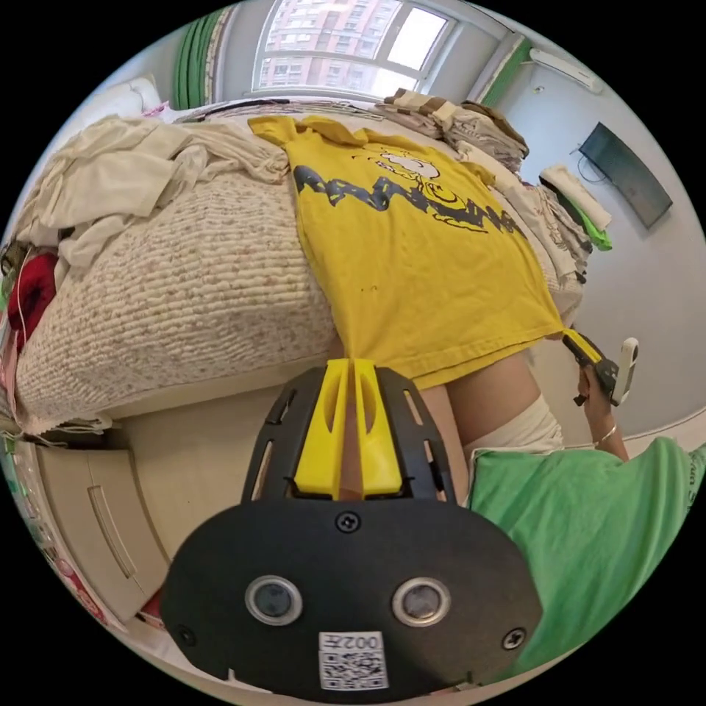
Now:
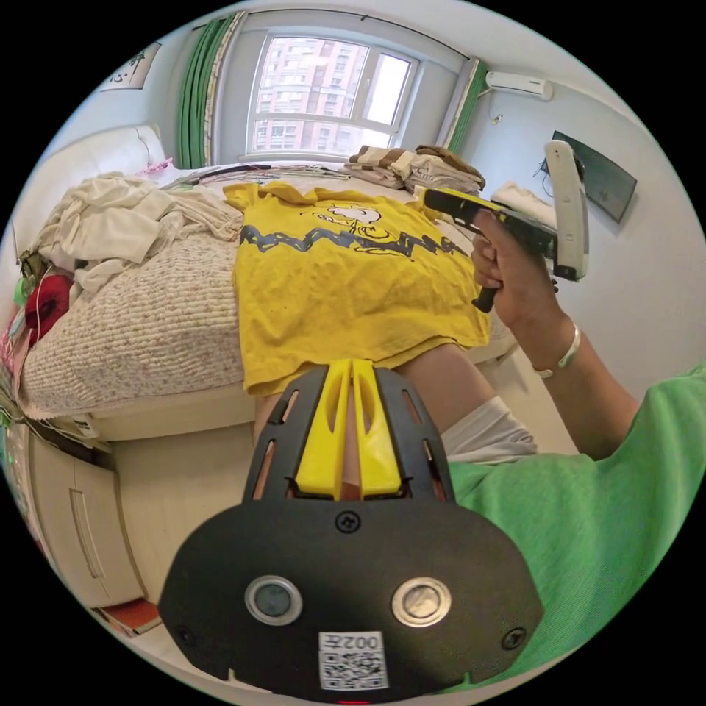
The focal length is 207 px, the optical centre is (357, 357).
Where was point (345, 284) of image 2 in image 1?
[435, 261]
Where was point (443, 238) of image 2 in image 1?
[503, 212]
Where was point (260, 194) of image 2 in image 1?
[298, 128]
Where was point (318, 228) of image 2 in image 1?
[385, 179]
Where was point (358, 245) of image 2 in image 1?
[435, 211]
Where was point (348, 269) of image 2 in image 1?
[433, 242]
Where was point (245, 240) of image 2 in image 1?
[306, 187]
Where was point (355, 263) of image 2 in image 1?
[438, 235]
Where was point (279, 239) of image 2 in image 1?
[342, 188]
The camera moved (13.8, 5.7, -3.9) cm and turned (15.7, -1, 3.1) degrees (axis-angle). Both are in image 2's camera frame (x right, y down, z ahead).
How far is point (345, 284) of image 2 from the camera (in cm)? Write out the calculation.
Same point in image 1: (435, 261)
Lens distortion: too large to triangulate
Depth ≈ 35.6 cm
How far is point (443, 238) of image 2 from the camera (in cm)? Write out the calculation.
Same point in image 1: (503, 212)
Lens distortion: too large to triangulate
Depth ≈ 54.6 cm
